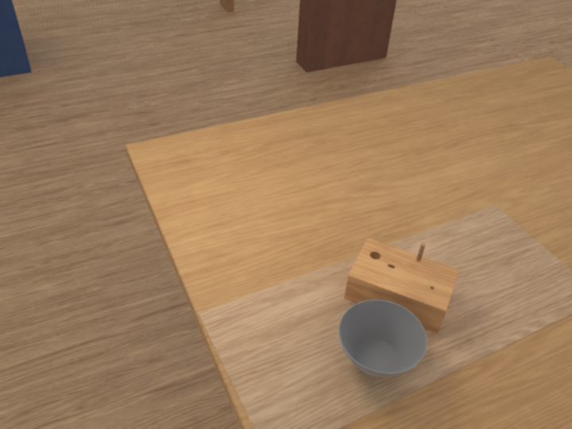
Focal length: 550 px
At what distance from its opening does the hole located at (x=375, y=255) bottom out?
1.4 centimetres.
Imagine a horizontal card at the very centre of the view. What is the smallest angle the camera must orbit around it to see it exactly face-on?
48 degrees.
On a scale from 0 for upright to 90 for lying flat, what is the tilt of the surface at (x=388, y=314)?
26 degrees.
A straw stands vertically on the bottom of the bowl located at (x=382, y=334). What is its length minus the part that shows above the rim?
5.7 centimetres.
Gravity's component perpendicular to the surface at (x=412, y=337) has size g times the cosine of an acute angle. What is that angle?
62 degrees.
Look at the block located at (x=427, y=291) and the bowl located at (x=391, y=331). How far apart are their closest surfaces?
2.1 centimetres.
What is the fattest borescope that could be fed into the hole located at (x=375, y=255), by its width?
1.9 centimetres.
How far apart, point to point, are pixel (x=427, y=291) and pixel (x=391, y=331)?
8.4 centimetres.
